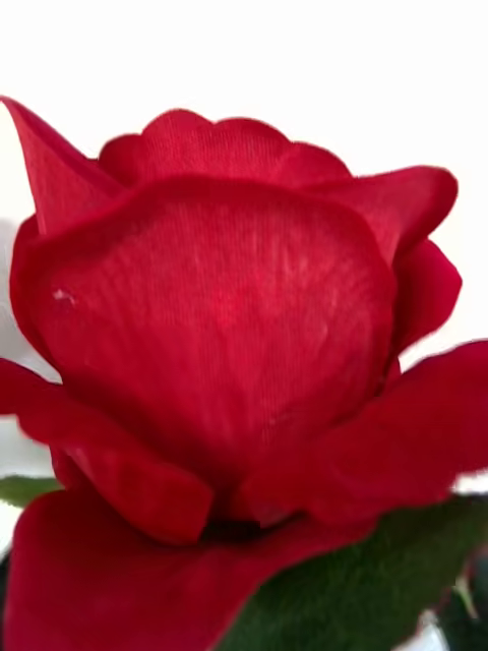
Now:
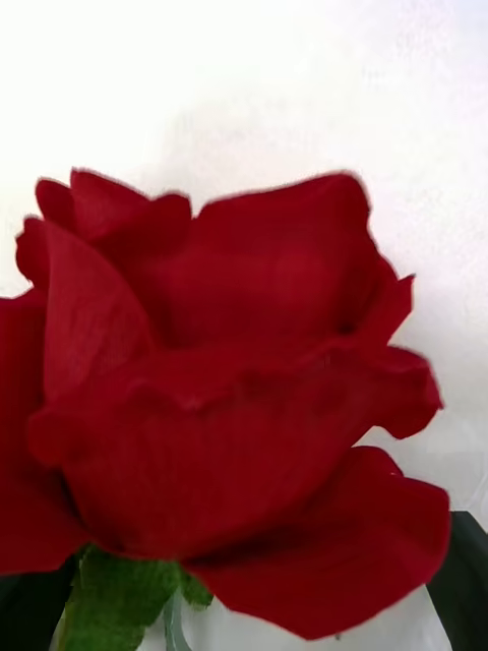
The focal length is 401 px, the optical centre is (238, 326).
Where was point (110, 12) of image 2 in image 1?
out of view
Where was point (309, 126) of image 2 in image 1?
out of view
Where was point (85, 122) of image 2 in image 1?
out of view
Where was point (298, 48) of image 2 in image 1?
out of view
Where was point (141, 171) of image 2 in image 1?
out of view
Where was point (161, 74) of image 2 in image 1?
out of view
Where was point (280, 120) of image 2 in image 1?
out of view
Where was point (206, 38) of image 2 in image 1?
out of view
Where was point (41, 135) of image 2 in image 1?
out of view
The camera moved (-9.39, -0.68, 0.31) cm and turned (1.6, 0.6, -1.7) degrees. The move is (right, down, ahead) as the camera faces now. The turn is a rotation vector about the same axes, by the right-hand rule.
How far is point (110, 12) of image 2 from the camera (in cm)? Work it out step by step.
In image 1: out of view, so can't triangulate
Depth by eye: about 10.9 cm
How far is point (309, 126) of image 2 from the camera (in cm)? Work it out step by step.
In image 1: out of view, so can't triangulate
Depth by eye: about 10.5 cm
